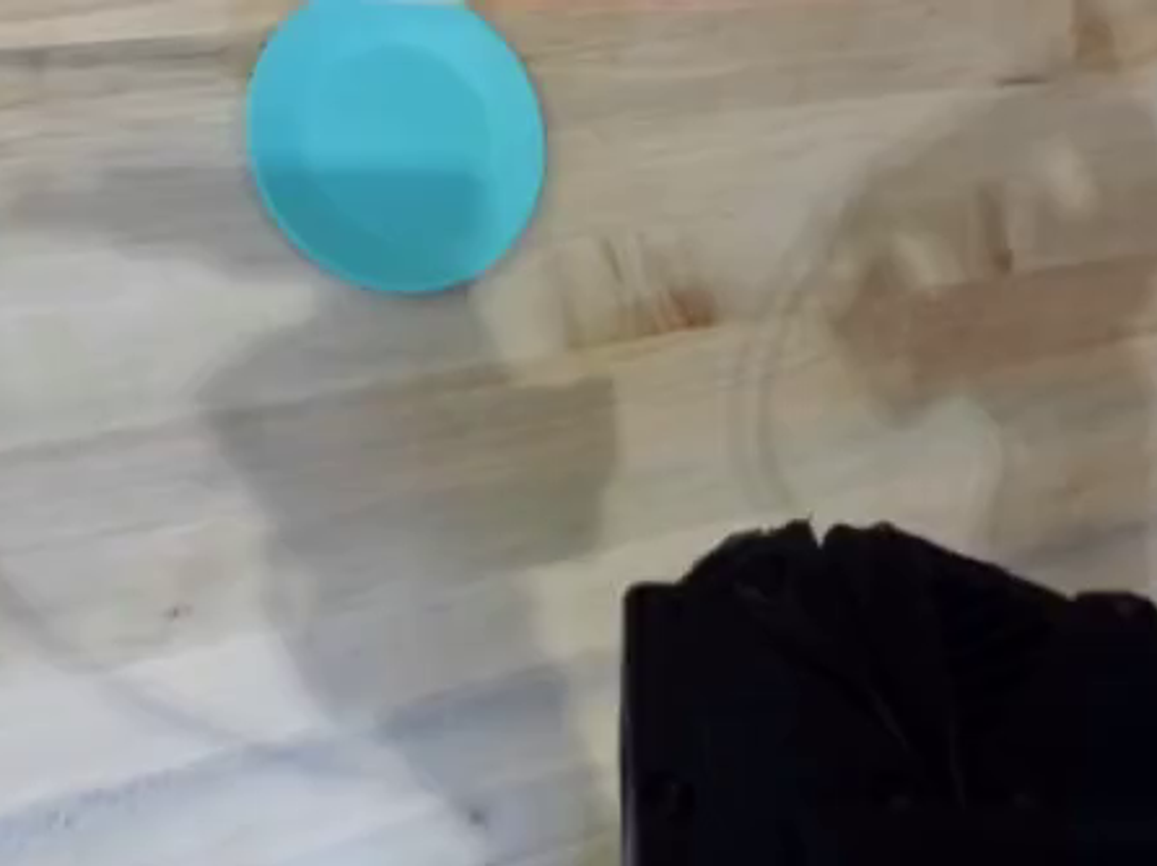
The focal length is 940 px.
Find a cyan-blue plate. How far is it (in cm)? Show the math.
Pixel: (393, 107)
Edges: (250, 146), (543, 146)
Size in the image = 543 − 250 = 293 px
Actual size ≈ 11.3 cm
Depth = focal length × actual size ÷ size in the image = 940 × 11.3 ÷ 293 = 36.3 cm
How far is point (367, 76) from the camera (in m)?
0.366
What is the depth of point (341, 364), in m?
0.384
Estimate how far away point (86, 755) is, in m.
0.377
